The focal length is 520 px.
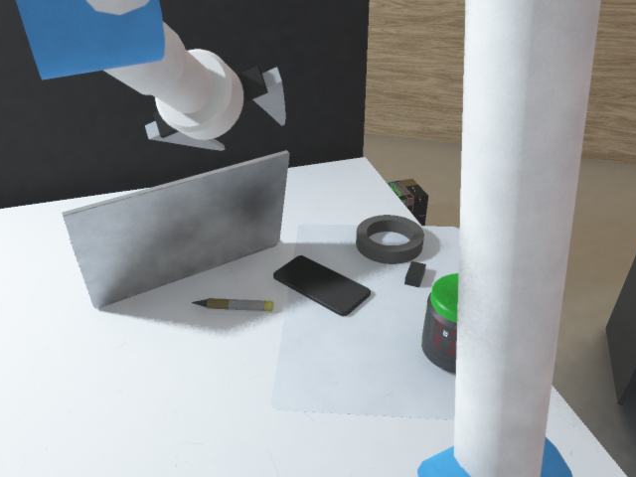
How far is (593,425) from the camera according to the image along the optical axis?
63.50 inches

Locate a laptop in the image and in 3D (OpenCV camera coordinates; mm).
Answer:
(178, 228), at (-196, -15, 714)

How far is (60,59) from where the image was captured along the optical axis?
10.05 inches

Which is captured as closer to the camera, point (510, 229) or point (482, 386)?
point (510, 229)

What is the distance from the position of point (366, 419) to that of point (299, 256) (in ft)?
1.02

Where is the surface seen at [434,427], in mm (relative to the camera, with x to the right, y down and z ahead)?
(129, 210, 581)

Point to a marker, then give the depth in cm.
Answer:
(236, 304), 73.1 cm

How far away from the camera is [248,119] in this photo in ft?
3.53

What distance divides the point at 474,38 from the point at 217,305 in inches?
23.49

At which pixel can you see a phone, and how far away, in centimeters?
(322, 285), 77.1 centimeters

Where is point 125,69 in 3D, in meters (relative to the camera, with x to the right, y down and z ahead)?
(-0.113, -0.099, 0.297)

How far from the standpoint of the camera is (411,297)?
760mm

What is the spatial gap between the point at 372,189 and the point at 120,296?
1.704 feet

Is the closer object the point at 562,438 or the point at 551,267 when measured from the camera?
the point at 551,267

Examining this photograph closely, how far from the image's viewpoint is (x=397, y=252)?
0.81 m

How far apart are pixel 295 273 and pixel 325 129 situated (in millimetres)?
452

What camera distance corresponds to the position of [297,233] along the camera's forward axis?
35.54 inches

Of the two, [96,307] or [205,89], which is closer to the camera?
[205,89]

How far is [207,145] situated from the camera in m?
0.51

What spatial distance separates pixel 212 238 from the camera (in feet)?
2.52
